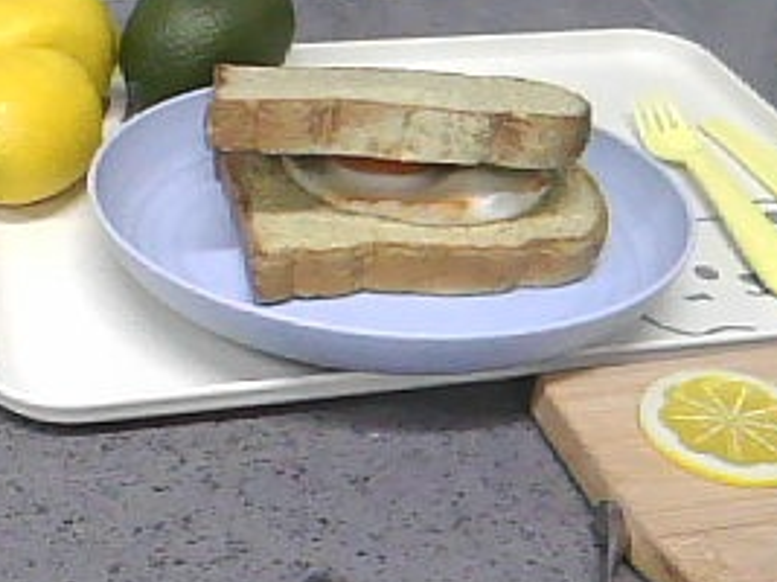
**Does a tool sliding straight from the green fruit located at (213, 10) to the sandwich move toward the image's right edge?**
yes

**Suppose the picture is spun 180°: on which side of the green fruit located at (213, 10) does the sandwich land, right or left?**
left

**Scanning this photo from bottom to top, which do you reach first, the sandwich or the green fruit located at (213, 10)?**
the sandwich

